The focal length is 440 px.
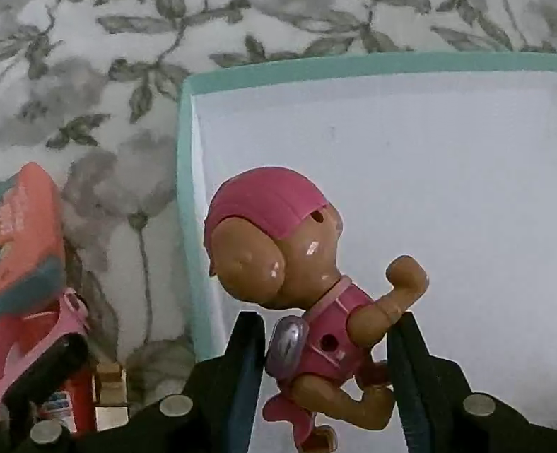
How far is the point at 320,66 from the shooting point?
190 millimetres

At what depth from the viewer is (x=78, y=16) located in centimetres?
23.7

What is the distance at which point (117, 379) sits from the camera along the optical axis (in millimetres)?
148

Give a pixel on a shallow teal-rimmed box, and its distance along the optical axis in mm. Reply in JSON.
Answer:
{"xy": [394, 64], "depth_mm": 196}

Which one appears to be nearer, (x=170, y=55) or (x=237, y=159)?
(x=237, y=159)

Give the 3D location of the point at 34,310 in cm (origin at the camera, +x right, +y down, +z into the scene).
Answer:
(-9.9, 3.4, 15.4)

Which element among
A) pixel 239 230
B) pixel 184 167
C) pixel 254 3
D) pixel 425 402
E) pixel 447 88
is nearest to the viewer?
pixel 425 402

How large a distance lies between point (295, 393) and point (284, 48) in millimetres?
187

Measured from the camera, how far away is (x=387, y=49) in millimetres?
231

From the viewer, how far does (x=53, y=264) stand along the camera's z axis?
15.2cm

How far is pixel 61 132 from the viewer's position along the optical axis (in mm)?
208

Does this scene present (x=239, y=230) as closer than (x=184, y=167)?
Yes

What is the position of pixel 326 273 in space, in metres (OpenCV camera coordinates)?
(0.012, 0.012, 0.107)

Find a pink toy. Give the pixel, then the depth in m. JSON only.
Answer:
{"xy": [27, 357], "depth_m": 0.133}

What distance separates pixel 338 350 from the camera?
0.105 metres

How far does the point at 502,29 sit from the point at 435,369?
0.255m

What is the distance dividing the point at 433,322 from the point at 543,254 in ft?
0.228

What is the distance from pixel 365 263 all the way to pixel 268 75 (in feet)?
0.312

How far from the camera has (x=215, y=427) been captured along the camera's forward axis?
0.080 m
